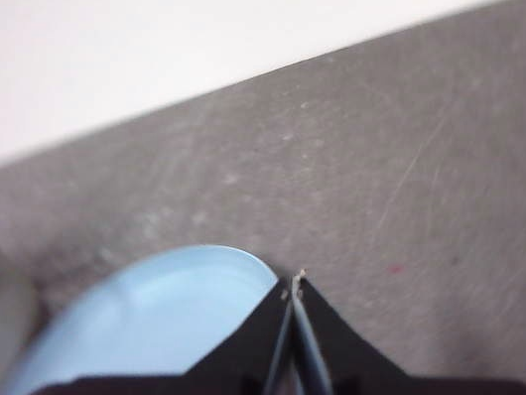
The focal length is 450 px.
**Am I, at my fingertips, closer than 0.3 meters to the blue plate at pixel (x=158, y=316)? Format: JSON**
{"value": true}

